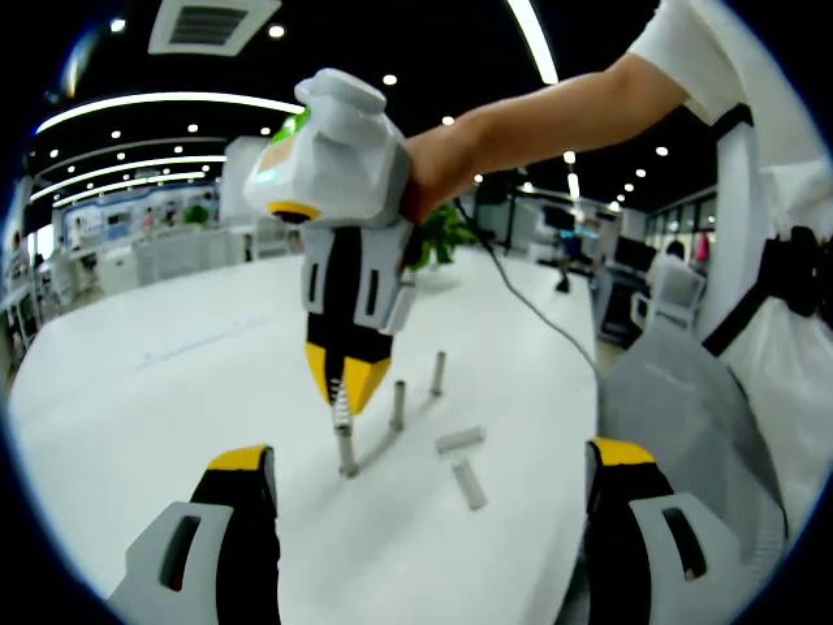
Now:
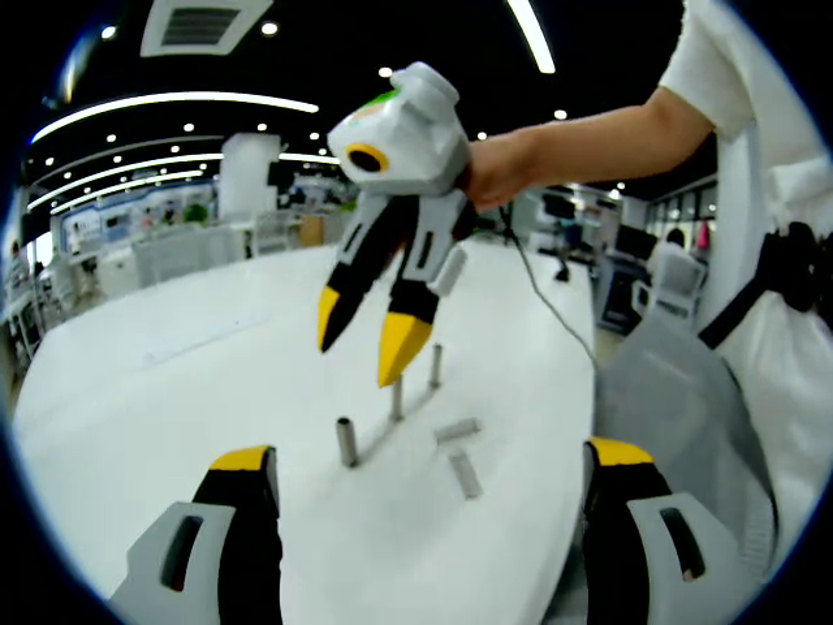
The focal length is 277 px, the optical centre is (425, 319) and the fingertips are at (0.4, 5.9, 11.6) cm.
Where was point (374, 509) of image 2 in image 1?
[375, 518]
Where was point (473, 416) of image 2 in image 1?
[476, 424]
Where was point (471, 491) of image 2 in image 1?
[476, 500]
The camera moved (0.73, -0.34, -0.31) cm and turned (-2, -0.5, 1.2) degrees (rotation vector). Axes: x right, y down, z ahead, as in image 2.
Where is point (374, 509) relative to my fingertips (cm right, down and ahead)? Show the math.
Same point in image 1: (375, 518)
Lens distortion: too large to triangulate
Estimated depth ≈ 18.2 cm
Right of the camera ≈ -4.1 cm
Down from the camera ≈ 15.4 cm
From the fingertips = (right, down, depth) − fingertips = (-4.1, 15.4, 18.2) − (0.4, 5.9, 11.6) = (-4.5, 9.5, 6.6) cm
Between the fingers? no
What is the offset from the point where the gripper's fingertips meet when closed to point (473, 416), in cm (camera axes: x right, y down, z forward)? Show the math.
Same point in image 1: (476, 424)
Lens distortion: small
With the camera's turn undone = (476, 424) rotated by (2, 0.5, -1.2) degrees = (480, 412)
Shift in x = 480 − 473 = 7 px, too small to triangulate
Estimated depth ≈ 30.3 cm
Right of the camera ≈ 5.5 cm
Down from the camera ≈ 11.2 cm
From the fingertips = (right, down, depth) − fingertips = (5.5, 11.2, 30.3) − (0.4, 5.9, 11.6) = (5.1, 5.3, 18.7) cm
Between the fingers? no
